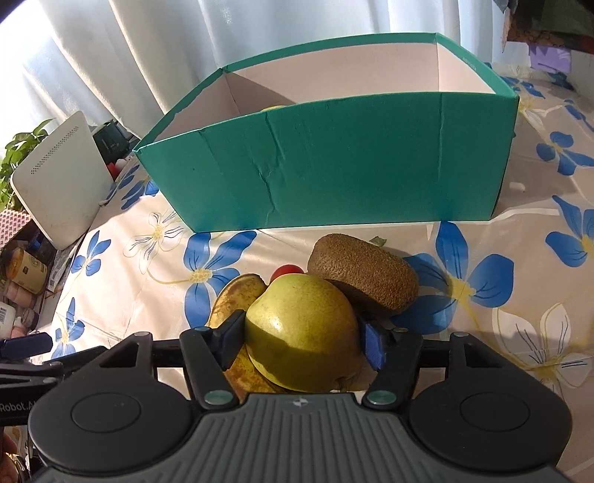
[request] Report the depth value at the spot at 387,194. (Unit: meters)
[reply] 0.191 m
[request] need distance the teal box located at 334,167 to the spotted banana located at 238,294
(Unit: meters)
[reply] 0.106 m
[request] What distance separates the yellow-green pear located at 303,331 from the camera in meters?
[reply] 0.108 m
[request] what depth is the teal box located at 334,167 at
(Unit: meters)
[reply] 0.179 m
